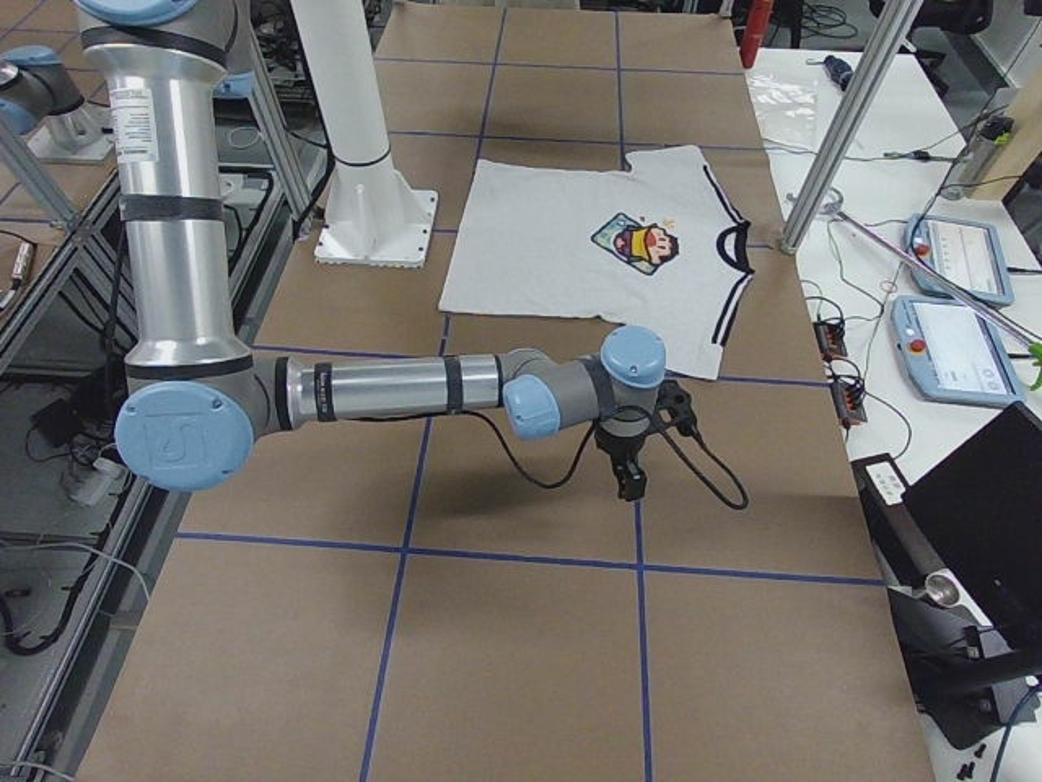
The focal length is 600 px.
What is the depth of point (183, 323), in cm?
57.5
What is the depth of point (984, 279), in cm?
150.6
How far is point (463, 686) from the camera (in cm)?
90.7
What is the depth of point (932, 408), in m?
1.31
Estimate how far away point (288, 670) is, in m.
0.92
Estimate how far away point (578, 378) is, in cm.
69.6
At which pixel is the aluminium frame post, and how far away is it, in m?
(894, 28), 1.012 m
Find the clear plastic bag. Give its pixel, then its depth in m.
(792, 111), 1.971 m
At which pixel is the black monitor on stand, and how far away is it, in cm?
(967, 632), 99.6 cm
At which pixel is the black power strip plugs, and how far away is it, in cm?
(849, 396), 129.2 cm
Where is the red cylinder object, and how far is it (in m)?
(756, 26), 2.021 m
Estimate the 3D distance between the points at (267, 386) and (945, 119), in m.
2.27
